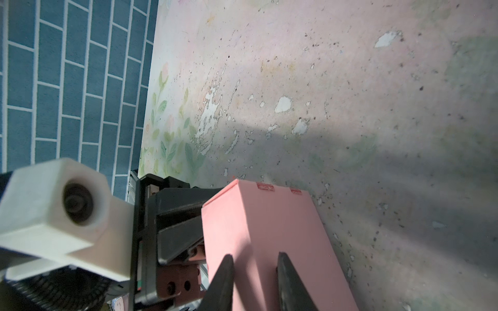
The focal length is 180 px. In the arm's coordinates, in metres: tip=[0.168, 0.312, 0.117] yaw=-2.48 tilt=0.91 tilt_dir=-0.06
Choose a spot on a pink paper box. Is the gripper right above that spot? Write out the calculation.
Pink paper box: at (260, 219)
Where the gripper would land: (251, 263)
Error right in the image ≈ -0.004 m
Error up in the image ≈ 0.019 m
Image right, in the arm's axes = (cos(yaw), sin(yaw)) = (cos(-2.48), sin(-2.48)) = (-0.789, -0.614)
Image up, in the arm's axes = (-sin(yaw), cos(yaw)) = (0.614, -0.789)
Move = error right × image right + error up × image up = -0.004 × (-0.789, -0.614) + 0.019 × (0.614, -0.789) = (0.015, -0.013) m
Target = tip + move = (0.168, 0.312) + (0.015, -0.013) = (0.183, 0.299) m
Distance to move = √(0.015² + (-0.013)²) = 0.01985 m
Lined up (within 0.02 m)? 0.01985 < 0.02, so yes
